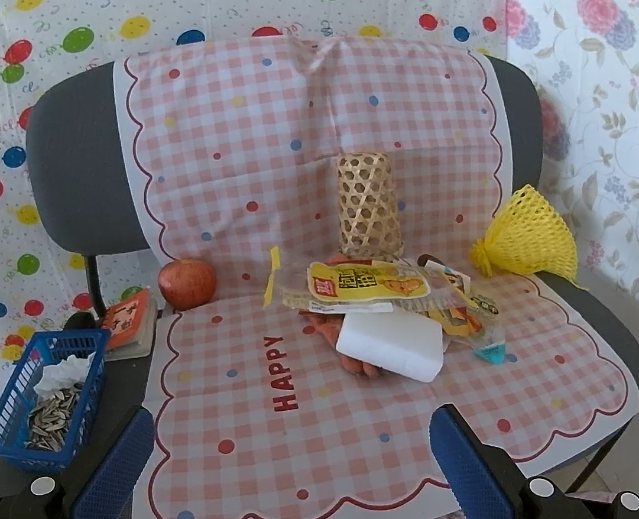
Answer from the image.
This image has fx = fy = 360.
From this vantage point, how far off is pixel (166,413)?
12.2 inches
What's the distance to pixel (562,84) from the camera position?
23.7 inches
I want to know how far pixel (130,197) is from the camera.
17.0 inches
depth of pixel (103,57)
16.9 inches
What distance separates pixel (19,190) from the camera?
17.9 inches
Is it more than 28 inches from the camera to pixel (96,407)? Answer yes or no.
no
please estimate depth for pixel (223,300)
19.0 inches
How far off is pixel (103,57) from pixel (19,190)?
10.3 inches
